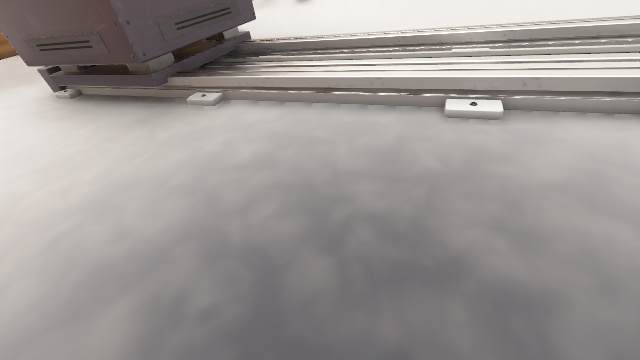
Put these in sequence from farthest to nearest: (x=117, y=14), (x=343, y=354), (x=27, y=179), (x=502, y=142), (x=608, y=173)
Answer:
(x=117, y=14), (x=27, y=179), (x=502, y=142), (x=608, y=173), (x=343, y=354)

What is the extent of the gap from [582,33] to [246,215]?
558 mm

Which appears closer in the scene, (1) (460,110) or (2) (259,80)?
(1) (460,110)

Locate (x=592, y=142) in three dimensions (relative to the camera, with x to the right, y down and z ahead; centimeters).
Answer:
(25.6, -3.5, 25.5)

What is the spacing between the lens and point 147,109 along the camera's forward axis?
0.49 metres

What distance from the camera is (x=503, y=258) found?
0.18m

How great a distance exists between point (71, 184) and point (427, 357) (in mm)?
402

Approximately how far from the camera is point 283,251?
0.669 feet

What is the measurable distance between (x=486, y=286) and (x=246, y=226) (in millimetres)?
177

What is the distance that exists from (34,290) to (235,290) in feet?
0.53

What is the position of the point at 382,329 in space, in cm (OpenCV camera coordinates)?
(3.5, 8.4, 15.3)

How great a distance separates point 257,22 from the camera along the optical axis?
116.8 cm

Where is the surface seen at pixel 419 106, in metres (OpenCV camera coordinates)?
(0.131, -0.097, 0.359)

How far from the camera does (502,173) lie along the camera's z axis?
9.38 inches

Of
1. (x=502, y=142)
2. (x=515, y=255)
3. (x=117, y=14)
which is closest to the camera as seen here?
(x=515, y=255)

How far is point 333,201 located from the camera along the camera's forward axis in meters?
0.24

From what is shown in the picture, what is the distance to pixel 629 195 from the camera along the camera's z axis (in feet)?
0.66

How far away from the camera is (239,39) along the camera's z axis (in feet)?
2.15

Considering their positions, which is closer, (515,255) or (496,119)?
(515,255)

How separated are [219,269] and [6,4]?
65.0cm

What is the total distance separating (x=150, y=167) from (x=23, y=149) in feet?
0.90

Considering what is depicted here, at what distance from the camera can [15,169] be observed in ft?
1.22

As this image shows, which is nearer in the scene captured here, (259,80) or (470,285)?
(470,285)
